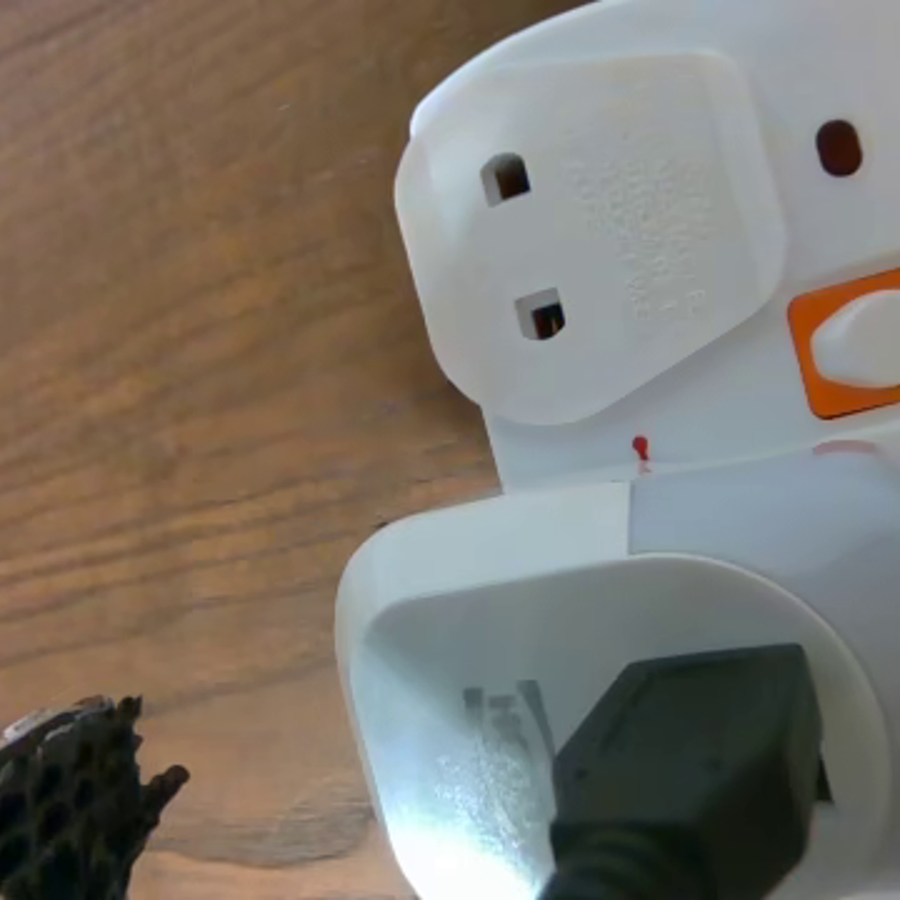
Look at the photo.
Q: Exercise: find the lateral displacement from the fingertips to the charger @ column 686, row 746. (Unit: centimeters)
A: 1.2 cm right.
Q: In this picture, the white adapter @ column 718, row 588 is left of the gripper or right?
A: right
